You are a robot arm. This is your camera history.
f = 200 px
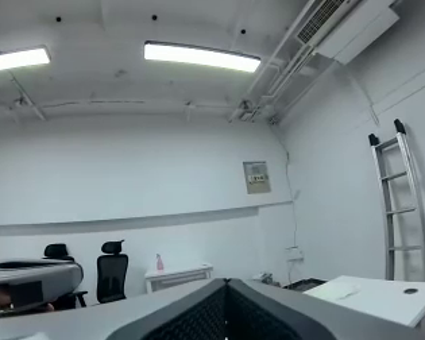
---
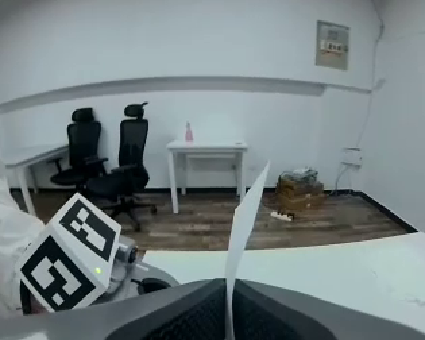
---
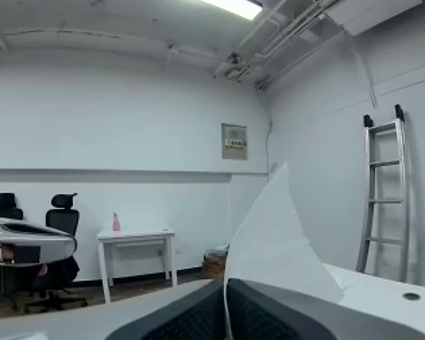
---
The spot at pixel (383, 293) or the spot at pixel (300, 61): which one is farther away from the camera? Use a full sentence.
For the spot at pixel (383, 293) versus the spot at pixel (300, 61), the deeper object is the spot at pixel (300, 61).

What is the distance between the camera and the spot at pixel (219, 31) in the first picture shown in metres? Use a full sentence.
The distance between the lens and the spot at pixel (219, 31) in the first picture shown is 2.02 meters.

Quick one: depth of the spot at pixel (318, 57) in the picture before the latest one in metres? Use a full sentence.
Measured from the camera, the spot at pixel (318, 57) in the picture before the latest one is 1.84 meters away.

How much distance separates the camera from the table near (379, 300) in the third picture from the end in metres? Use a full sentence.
The photo places the table near (379, 300) in the third picture from the end at a depth of 0.52 meters.

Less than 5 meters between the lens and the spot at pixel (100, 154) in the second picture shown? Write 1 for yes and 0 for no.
1

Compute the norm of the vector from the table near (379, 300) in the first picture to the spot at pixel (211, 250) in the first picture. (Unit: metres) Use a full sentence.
In the real scene, the table near (379, 300) in the first picture and the spot at pixel (211, 250) in the first picture are separated by 2.22 meters, point to point.

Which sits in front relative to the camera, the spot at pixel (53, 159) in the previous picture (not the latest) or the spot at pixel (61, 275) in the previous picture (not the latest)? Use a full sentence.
Of the spot at pixel (53, 159) in the previous picture (not the latest) and the spot at pixel (61, 275) in the previous picture (not the latest), the camera is closer to the spot at pixel (61, 275) in the previous picture (not the latest).

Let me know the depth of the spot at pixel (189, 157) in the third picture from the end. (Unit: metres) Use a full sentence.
Looking through the camera, the spot at pixel (189, 157) in the third picture from the end is about 2.82 meters away.

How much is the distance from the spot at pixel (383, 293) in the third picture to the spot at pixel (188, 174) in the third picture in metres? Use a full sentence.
The spot at pixel (383, 293) in the third picture and the spot at pixel (188, 174) in the third picture sit about 2.28 meters from each other.

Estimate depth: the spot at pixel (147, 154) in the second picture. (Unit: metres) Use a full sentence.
The camera is separated from the spot at pixel (147, 154) in the second picture by 2.35 meters.

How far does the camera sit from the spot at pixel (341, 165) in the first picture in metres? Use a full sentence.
Relative to the camera, the spot at pixel (341, 165) in the first picture sits at a depth of 2.15 meters.

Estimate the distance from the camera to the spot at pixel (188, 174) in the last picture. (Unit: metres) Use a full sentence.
The camera sees the spot at pixel (188, 174) in the last picture at a depth of 2.54 meters.

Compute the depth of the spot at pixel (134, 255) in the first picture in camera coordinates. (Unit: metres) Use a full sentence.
The photo places the spot at pixel (134, 255) in the first picture at a depth of 2.34 meters.

